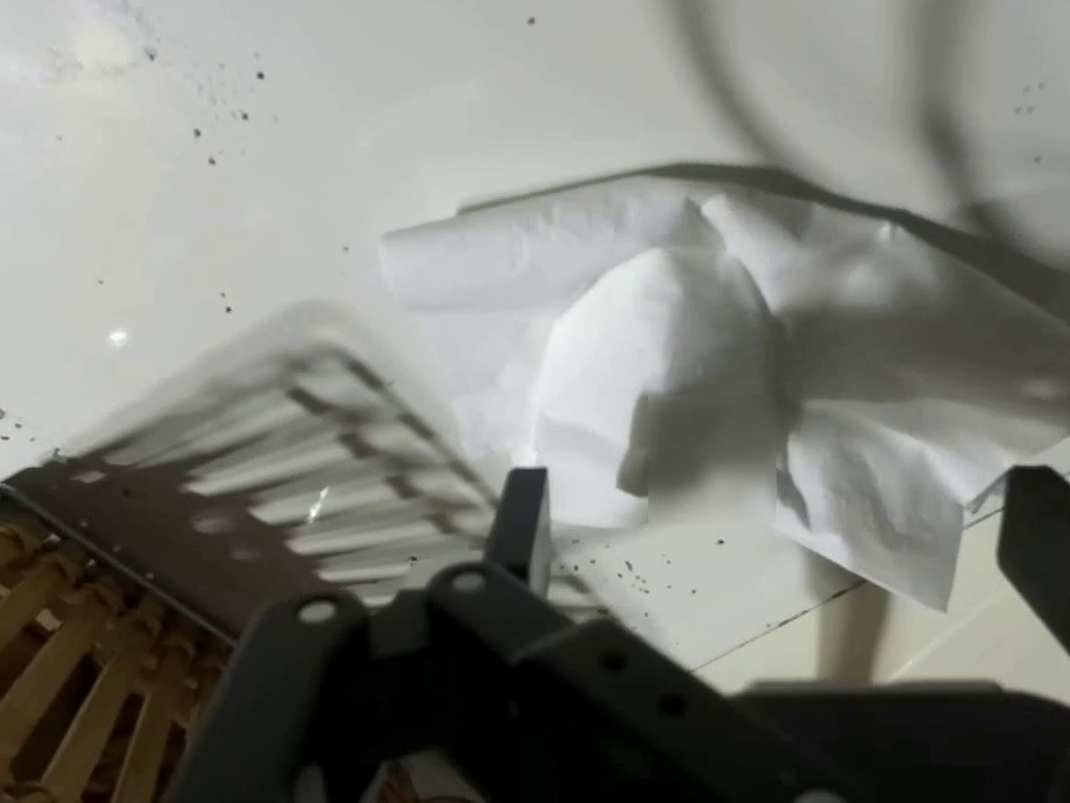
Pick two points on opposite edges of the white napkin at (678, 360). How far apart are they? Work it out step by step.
Actual size ≈ 15.4 cm
Opposite edges: (394, 295), (1049, 445)
Size in the image = √((1049 − 394)² + (445 − 295)²) = 672 px
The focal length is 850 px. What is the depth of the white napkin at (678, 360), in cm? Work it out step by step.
Depth = focal length × actual size / size in the image = 850 × 15.4 / 672 = 19.5 cm
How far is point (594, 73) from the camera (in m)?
0.17
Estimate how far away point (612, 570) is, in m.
0.27
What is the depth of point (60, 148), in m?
0.18
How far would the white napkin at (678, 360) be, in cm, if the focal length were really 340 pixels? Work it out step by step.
Depth = focal length × actual size / size in the image = 340 × 15.4 / 672 = 7.8 cm
